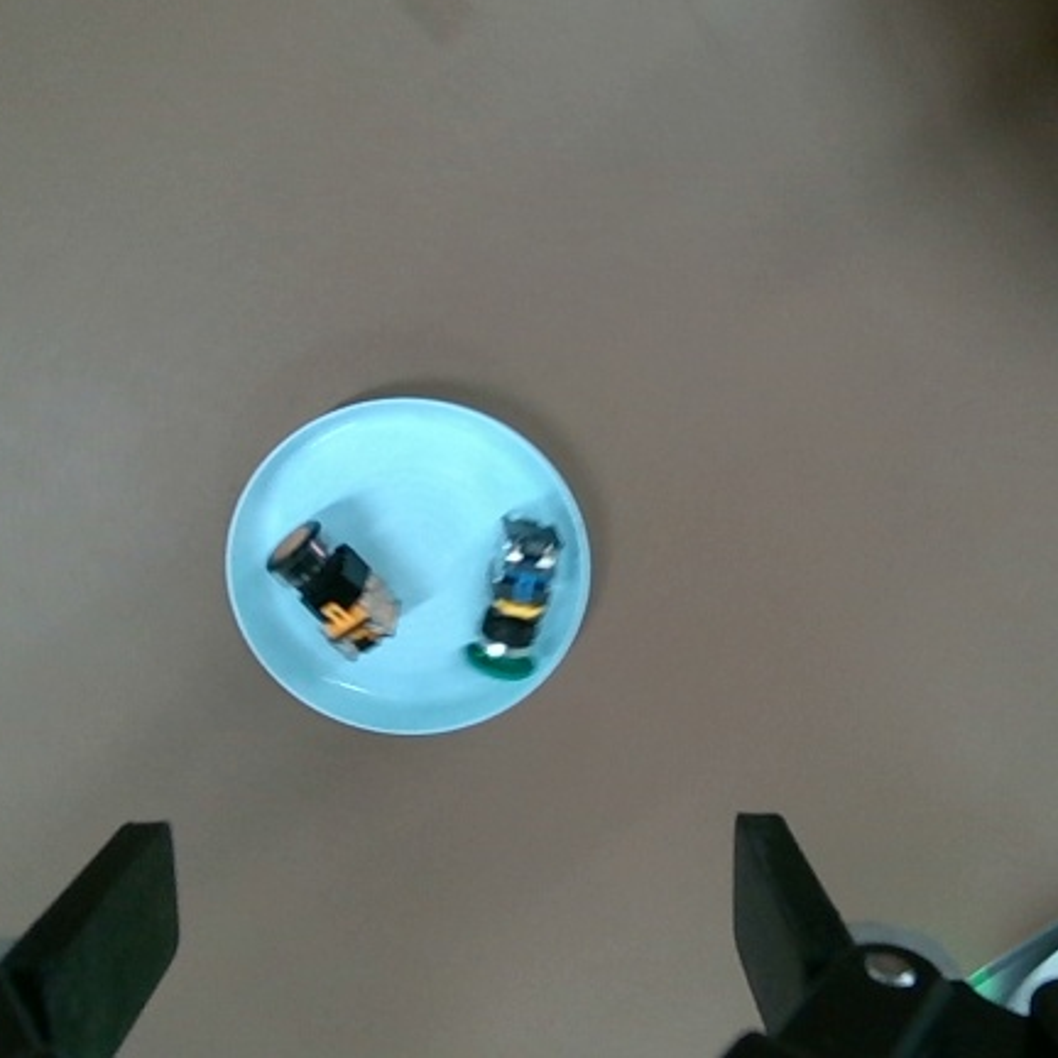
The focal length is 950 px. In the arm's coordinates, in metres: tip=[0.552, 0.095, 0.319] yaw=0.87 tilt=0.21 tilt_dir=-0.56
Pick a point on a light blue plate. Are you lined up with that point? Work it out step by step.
Light blue plate: pixel (410, 481)
Spot straight below the gripper: (477, 424)
Error right in the picture ≈ -0.035 m
Error up in the picture ≈ -0.032 m
Picture right, in the arm's axes = (cos(yaw), sin(yaw)) = (cos(0.87), sin(0.87)) = (0.645, 0.764)
Picture up, in the arm's axes = (-sin(yaw), cos(yaw)) = (-0.764, 0.645)
Move = error right * picture right + error up * picture up = -0.035 * (0.645, 0.764) + (-0.032) * (-0.764, 0.645) = (0.002, -0.047) m
New position = tip + move = (0.552, 0.095) + (0.002, -0.047) = (0.554, 0.048) m
Distance to move = sqrt(0.002^2 + (-0.047)^2) = 0.047 m
Lined up (within 0.02 m)? 0.047 >= 0.02, so no
